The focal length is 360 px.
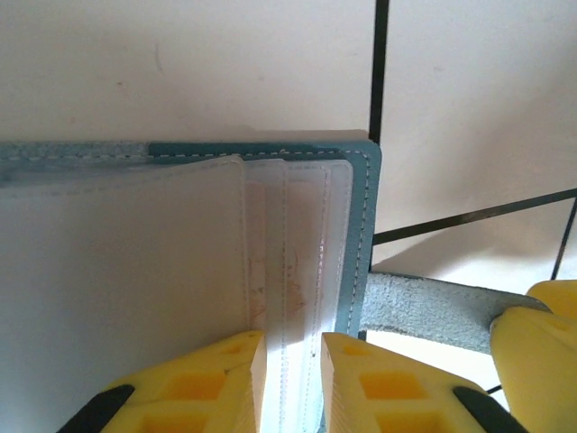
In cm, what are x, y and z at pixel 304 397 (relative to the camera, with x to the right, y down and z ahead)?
(0.5, 5.5, 11.0)

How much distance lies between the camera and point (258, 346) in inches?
3.24

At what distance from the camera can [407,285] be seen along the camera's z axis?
116mm

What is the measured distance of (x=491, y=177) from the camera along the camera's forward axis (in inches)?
4.73

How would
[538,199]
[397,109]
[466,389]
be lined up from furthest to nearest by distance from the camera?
[538,199] → [397,109] → [466,389]

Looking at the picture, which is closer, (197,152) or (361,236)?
(197,152)

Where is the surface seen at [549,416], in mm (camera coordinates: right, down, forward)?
(59, 44, 80)

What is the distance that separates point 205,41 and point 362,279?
0.07m

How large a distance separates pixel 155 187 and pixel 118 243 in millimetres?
13

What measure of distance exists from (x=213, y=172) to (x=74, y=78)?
0.03 m

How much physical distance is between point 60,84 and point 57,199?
0.02m

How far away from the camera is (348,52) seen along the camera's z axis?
0.09 meters

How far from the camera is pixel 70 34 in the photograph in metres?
0.07

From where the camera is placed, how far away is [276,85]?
0.269 ft

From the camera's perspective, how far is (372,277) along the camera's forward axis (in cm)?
11.4

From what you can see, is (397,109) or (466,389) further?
(397,109)

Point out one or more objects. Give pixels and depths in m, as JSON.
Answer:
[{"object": "grey strap", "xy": [433, 311], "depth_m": 0.114}]

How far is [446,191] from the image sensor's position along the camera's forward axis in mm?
115
